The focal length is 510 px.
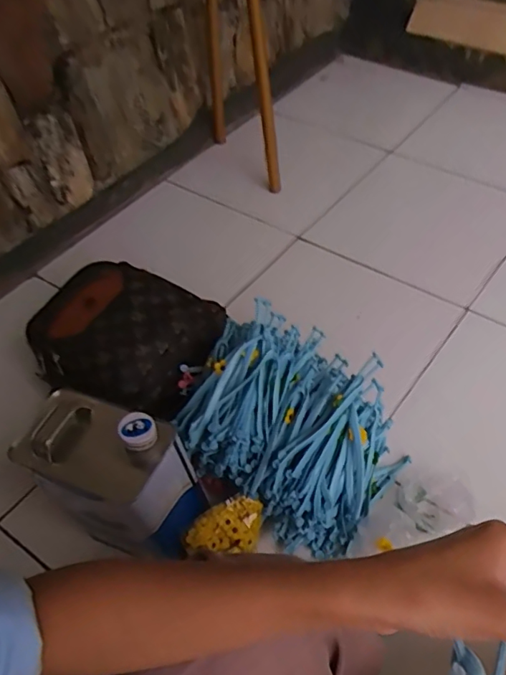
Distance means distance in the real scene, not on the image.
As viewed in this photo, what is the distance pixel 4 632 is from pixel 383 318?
77.7 cm

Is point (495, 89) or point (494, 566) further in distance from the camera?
point (495, 89)

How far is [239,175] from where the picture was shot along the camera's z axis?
1.358 m

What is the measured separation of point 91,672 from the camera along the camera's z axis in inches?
10.56

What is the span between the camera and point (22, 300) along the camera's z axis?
1068 millimetres

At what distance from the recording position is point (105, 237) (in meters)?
1.197

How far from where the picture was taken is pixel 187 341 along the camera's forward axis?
795mm

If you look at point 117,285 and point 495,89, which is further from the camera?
point 495,89

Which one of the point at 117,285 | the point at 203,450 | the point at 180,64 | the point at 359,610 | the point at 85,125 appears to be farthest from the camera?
the point at 180,64

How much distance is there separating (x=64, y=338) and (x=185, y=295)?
0.192m

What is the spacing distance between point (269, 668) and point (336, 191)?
1.117 m

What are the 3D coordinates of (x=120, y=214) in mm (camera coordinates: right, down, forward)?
(-282, -256, 1222)

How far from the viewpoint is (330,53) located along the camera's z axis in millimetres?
1533

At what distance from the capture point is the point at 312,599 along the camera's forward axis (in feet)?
0.752

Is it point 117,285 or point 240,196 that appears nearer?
point 117,285

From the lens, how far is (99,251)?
3.916ft

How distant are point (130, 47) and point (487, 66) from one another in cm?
87.0

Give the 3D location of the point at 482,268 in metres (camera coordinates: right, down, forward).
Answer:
(0.464, -0.133, 1.029)

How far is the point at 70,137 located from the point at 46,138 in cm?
5.3

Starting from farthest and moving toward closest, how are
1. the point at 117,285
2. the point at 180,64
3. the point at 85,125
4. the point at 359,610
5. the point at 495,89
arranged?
1. the point at 495,89
2. the point at 180,64
3. the point at 85,125
4. the point at 117,285
5. the point at 359,610

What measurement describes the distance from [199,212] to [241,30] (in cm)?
43.6

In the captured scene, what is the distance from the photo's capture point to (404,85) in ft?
4.705

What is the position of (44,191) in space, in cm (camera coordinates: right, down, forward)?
(-38.6, -26.0, 107.0)
